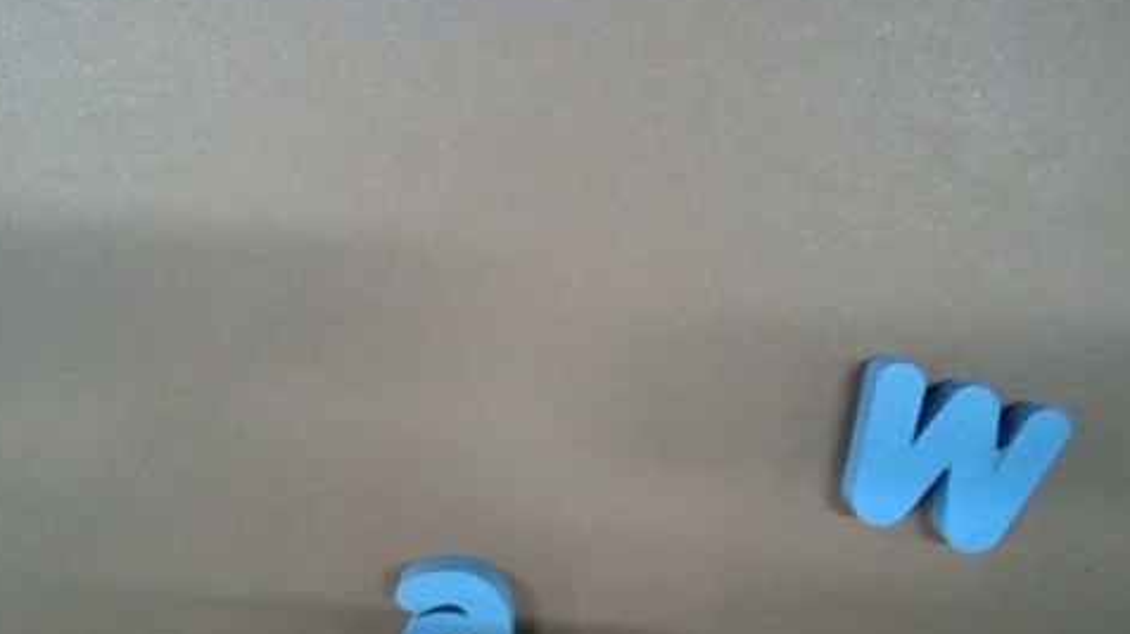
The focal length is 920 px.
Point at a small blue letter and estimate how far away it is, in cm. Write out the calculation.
Position in the image: (943, 442)
Endpoints: (856, 432), (1033, 488)
Span in pixels = √((1033 - 856)² + (488 - 432)²) = 186 px
Physical span ≈ 3.6 cm
Distance from the camera = focal length · physical span / span in pixels = 920 · 3.6 / 186 = 17.8 cm
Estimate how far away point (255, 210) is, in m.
0.176
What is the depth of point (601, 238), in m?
0.175
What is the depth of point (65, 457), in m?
0.189
